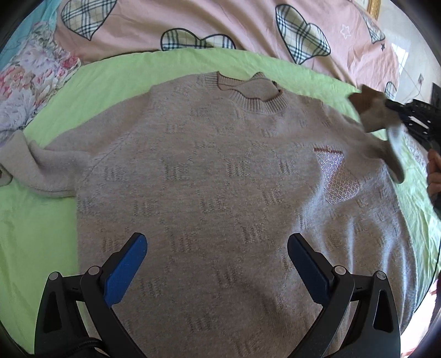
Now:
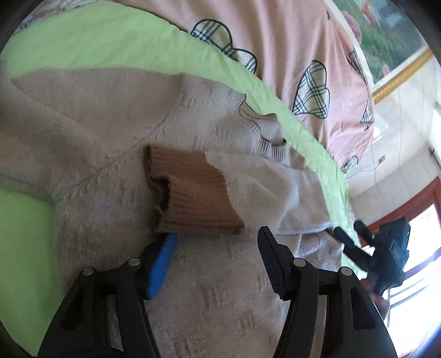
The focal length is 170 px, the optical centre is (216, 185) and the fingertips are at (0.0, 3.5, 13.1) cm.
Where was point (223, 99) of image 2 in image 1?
[193, 86]
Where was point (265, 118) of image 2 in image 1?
[249, 80]
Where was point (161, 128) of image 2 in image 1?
[134, 131]
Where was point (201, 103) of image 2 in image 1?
[167, 100]
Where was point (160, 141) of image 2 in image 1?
[133, 139]
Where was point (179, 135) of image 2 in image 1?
[151, 130]
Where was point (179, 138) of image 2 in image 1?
[151, 131]
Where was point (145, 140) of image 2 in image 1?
[122, 142]
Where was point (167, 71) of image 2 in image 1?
[143, 90]
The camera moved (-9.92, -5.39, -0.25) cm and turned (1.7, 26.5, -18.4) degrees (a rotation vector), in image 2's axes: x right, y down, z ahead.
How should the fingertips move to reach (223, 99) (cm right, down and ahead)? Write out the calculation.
Match in image 1: (193, 86)
Lens distortion: large, but it has little effect on this depth
With the camera's turn undone = (193, 86) rotated by (-1.7, -26.5, 18.4) degrees = (143, 64)
Parallax in x = 143 - 223 = -80 px
Pixels from centre = 143 - 216 = -73 px
Depth = (focal length * move right - pixels from centre * move ahead) / parallax = (170 * (-9.92) - (-73) * (-0.25)) / (-80) = (-1686.4 - 18.25) / (-80) = -1704.65 / (-80) = 21.3 cm
Right of the camera ~ 0.9 cm
Down from the camera ~ -11.7 cm
From the fingertips = (right, down, depth) - fingertips = (0.9, -11.7, 21.3) - (0.0, 3.5, 13.1) = (0.9, -15.2, 8.2) cm
Would closing now pinch that exact spot? no
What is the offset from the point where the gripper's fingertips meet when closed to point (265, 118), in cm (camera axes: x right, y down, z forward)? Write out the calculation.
Match in image 1: (249, 80)
Lens distortion: too large to triangulate
Depth by eye ~ 28.6 cm
Right of the camera ~ 8.8 cm
Down from the camera ~ -12.3 cm
From the fingertips = (right, down, depth) - fingertips = (8.8, -12.3, 28.6) - (0.0, 3.5, 13.1) = (8.8, -15.8, 15.5) cm
Would closing now pinch that exact spot? no
